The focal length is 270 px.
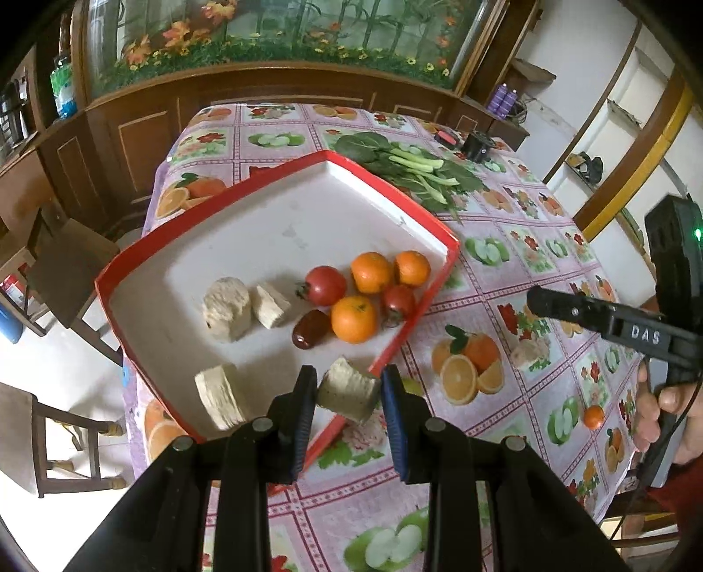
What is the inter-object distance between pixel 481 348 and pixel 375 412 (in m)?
0.131

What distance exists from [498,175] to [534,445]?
0.538 metres

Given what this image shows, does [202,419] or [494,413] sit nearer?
[202,419]

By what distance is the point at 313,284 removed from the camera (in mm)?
197

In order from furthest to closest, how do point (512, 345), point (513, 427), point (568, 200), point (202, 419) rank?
point (568, 200) > point (512, 345) > point (513, 427) > point (202, 419)

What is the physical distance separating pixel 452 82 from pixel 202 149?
1.427 metres

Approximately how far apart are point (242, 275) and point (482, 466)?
20.8 cm

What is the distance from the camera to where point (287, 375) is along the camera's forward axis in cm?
18.1

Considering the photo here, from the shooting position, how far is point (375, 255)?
0.219 meters

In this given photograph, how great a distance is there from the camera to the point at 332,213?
0.277m

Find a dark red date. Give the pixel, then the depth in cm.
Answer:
[310,329], 18.5 cm

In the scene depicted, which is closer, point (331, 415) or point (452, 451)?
point (452, 451)

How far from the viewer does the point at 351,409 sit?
0.338 ft

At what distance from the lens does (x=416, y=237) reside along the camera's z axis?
29.5 centimetres

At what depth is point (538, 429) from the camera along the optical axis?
8.33 inches

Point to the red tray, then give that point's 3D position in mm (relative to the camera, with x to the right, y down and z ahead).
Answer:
(281, 170), at (-71, -143, 260)

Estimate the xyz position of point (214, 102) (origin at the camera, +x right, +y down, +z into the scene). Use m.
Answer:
(-0.525, -0.790, 0.750)

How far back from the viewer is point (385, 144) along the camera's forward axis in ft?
1.187

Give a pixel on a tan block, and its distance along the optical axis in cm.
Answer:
[349,393], 10.4 cm

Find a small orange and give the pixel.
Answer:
(593, 416)

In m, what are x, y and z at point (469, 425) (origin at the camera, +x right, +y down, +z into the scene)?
(0.107, 0.107, 0.202)
